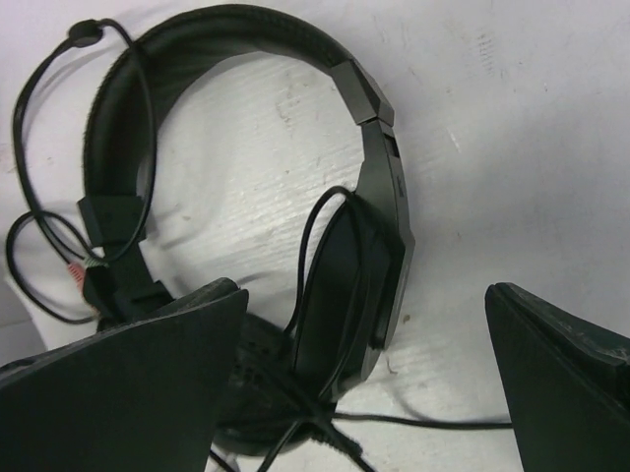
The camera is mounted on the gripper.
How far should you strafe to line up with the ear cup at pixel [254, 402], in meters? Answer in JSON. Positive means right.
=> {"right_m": -0.049}
